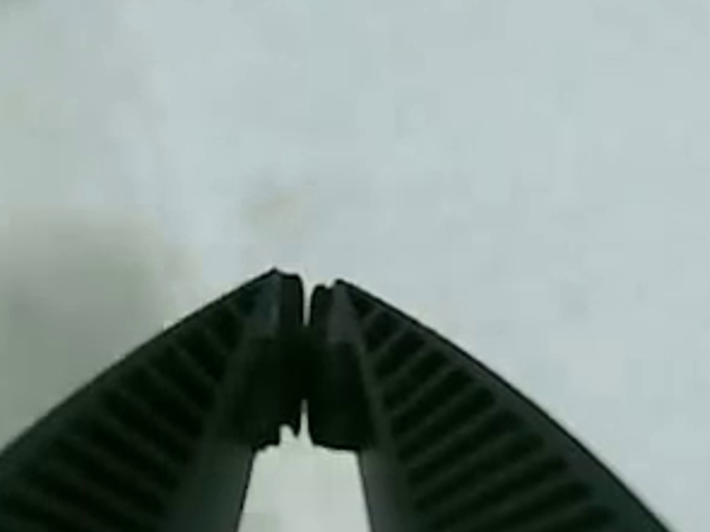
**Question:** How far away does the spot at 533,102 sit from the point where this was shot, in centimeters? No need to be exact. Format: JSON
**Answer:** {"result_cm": 17}

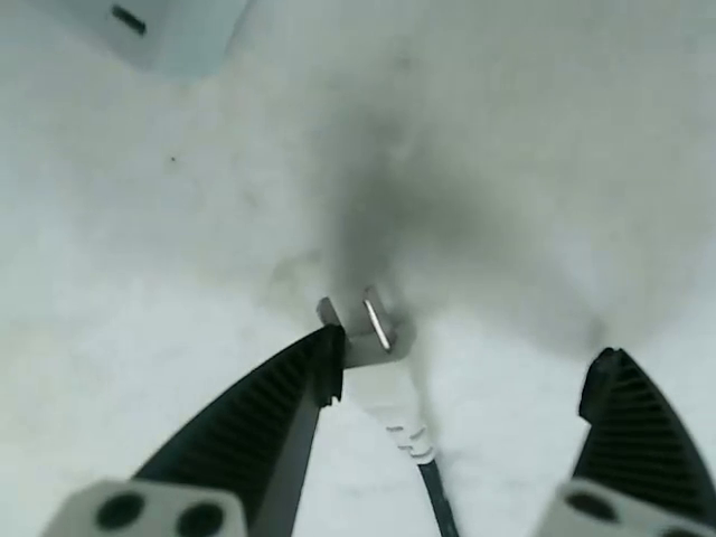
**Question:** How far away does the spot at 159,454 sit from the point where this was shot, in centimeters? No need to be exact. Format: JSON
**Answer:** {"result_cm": 8}

